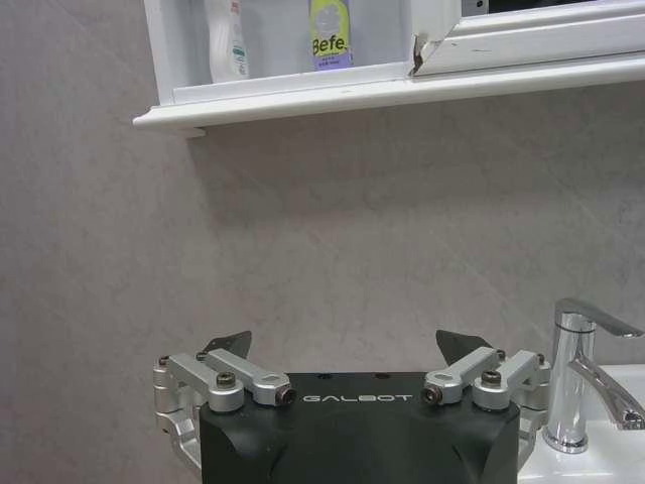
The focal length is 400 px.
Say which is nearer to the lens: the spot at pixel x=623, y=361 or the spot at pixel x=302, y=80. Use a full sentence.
Looking at the spot at pixel x=623, y=361 and the spot at pixel x=302, y=80, what sits nearer the lens is the spot at pixel x=302, y=80.
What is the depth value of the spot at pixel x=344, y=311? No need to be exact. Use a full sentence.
The depth at the spot at pixel x=344, y=311 is 557 millimetres.
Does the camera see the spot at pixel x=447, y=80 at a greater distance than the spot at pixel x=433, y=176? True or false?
False.
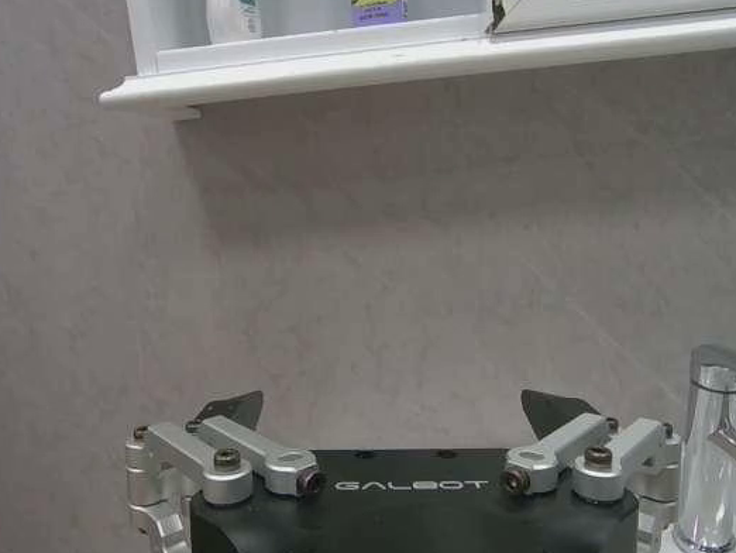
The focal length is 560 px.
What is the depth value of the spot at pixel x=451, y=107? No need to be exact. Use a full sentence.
The depth at the spot at pixel x=451, y=107 is 503 millimetres.
